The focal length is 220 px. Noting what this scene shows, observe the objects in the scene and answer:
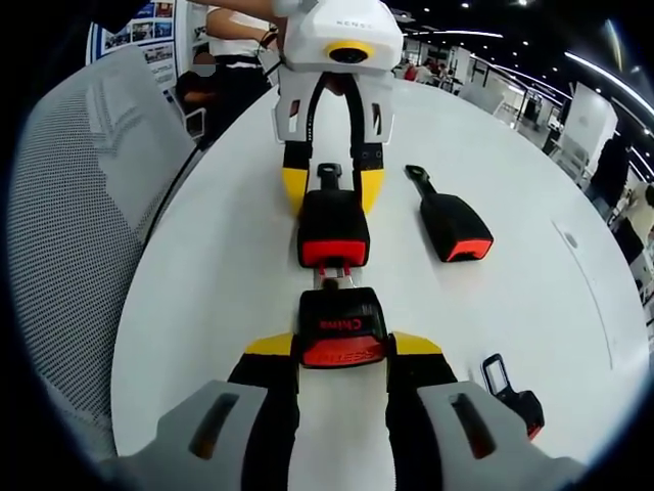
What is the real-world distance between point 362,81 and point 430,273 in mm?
168

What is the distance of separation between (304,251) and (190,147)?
0.911ft

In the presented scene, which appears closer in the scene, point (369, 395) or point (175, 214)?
point (369, 395)

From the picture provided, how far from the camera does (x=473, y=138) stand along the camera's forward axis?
0.412m

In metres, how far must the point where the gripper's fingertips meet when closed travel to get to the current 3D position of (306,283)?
0.050

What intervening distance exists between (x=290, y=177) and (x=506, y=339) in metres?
0.228

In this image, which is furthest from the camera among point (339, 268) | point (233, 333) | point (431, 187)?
point (431, 187)

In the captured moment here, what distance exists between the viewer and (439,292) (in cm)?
15.5

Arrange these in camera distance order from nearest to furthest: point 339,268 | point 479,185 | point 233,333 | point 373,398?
point 373,398 → point 233,333 → point 339,268 → point 479,185

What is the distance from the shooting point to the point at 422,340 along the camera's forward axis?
9.4cm

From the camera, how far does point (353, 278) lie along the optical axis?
16.0 centimetres

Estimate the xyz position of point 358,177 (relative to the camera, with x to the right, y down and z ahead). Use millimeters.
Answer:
(21, -57, 181)

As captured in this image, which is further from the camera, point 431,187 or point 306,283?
point 431,187

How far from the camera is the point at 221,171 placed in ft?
0.835

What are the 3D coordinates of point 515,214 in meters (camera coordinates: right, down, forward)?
(0.268, -0.043, 0.236)

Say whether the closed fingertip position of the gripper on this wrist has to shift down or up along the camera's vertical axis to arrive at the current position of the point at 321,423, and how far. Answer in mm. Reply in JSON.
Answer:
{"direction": "down", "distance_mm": 42}

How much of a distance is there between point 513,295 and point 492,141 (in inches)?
19.94

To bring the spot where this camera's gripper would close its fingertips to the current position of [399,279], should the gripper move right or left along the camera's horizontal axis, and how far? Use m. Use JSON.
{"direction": "right", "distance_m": 0.046}

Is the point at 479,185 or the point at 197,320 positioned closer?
the point at 197,320

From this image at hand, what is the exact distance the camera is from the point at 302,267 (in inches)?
6.40

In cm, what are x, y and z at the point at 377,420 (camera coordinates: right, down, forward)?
(2.5, 10.4, 9.4)

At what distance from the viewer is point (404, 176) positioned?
0.851 feet

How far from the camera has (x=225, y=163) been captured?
0.881 feet

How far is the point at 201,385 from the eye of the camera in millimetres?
97

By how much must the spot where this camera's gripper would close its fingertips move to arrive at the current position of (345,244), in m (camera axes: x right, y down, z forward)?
(0.004, -0.061, 0.022)

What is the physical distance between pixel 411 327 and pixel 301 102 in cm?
18.4

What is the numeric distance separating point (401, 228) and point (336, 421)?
6.62 inches
